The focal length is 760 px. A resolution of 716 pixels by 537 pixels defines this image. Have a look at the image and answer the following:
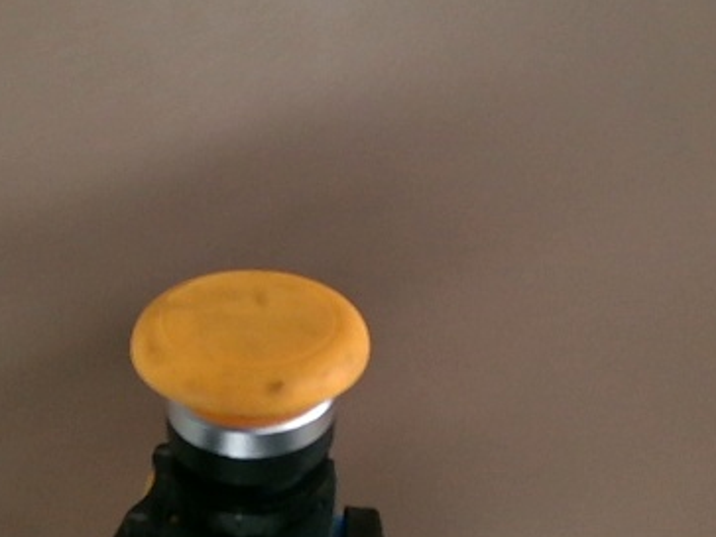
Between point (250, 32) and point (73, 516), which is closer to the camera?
point (250, 32)

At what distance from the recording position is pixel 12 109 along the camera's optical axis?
15.48 inches

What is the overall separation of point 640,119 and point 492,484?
9.29 inches

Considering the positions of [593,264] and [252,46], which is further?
[593,264]

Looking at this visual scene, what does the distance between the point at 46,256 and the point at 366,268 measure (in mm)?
181

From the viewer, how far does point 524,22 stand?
414 mm

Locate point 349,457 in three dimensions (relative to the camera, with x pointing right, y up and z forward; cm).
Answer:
(-0.6, -11.6, 46.7)

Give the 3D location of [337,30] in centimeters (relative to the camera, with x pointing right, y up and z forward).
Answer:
(-1.2, 12.6, 40.4)

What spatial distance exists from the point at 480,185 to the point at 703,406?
20.4 centimetres

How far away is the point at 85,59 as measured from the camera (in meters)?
0.39

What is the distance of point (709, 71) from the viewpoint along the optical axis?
43.3cm

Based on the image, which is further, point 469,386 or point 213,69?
point 469,386

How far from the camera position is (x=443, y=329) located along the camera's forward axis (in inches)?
17.85

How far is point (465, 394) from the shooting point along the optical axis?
465 mm

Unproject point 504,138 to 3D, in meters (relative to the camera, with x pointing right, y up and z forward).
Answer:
(0.080, 0.072, 0.429)

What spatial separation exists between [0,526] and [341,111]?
32.5 centimetres

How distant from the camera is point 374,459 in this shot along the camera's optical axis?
1.541ft

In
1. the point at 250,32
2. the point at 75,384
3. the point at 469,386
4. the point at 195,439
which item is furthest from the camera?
the point at 469,386

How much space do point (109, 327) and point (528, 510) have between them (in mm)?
286

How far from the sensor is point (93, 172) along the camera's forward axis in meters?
0.41

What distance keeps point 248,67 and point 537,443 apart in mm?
285

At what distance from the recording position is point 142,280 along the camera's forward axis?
42.5 centimetres

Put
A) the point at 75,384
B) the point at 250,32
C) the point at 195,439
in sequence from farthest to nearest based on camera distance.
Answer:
1. the point at 75,384
2. the point at 250,32
3. the point at 195,439
